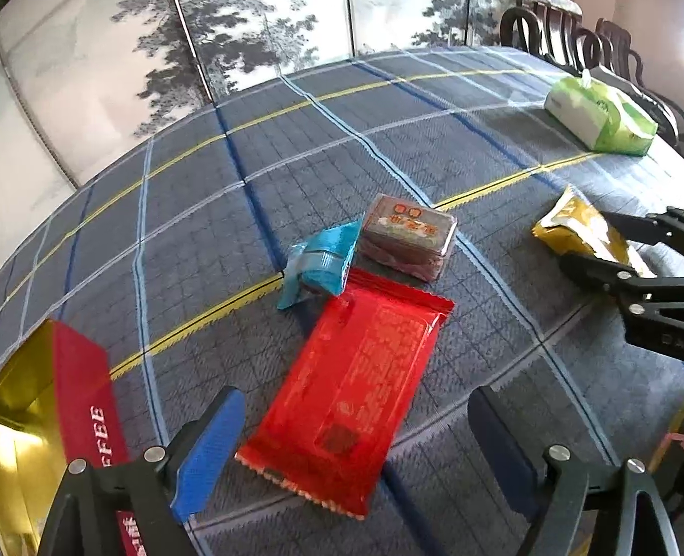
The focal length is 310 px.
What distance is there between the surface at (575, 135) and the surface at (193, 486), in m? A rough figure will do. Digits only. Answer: 0.41
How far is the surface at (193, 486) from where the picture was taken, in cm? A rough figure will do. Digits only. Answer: 6
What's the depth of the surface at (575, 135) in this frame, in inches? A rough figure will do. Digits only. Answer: 10
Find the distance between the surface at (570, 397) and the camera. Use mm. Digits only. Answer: 115
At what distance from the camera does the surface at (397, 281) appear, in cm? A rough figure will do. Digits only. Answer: 16
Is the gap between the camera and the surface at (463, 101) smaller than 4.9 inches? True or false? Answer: False
